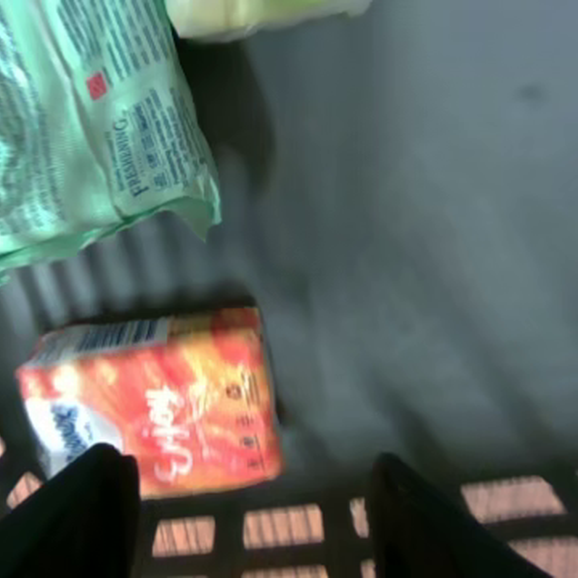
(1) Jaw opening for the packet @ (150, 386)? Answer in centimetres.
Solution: 7.5 cm
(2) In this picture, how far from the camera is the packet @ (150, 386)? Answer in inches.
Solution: 6.1 in
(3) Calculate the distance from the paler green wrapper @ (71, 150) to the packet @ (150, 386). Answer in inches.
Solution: 2.8 in
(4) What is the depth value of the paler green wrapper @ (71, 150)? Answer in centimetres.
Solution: 12.6 cm
